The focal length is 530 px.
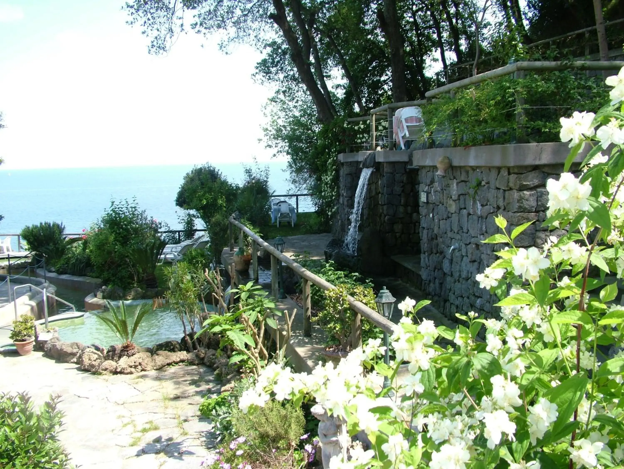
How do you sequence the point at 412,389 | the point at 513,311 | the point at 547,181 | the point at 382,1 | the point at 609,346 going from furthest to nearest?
the point at 382,1 → the point at 609,346 → the point at 513,311 → the point at 412,389 → the point at 547,181

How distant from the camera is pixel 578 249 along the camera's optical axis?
1437 millimetres

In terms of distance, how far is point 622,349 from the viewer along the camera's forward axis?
1.86 meters

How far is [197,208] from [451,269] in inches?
373

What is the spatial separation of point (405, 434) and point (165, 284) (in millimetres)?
10193

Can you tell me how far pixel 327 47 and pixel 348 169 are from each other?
16.9ft

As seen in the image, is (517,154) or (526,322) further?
(517,154)

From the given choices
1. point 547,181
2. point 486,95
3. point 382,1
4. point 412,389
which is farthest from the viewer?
point 382,1

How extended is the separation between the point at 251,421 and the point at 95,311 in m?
7.36

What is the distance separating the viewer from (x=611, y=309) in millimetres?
1364

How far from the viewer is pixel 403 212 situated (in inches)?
352

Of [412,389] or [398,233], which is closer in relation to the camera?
[412,389]

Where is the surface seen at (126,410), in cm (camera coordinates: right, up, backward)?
(-166, -157, -479)

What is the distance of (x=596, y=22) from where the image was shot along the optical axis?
732cm

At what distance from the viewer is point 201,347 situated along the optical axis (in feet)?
21.4

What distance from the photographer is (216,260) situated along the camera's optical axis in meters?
11.9

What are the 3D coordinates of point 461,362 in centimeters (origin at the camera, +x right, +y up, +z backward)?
(37, -32, -133)

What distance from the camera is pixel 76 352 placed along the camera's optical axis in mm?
6449

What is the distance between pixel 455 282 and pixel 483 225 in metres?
0.91

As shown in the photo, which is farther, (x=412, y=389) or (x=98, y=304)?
(x=98, y=304)

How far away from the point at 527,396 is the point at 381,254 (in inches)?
282

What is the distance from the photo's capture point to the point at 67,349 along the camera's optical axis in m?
6.50

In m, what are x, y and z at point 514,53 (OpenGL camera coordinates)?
(2.39, 2.13, -6.30)
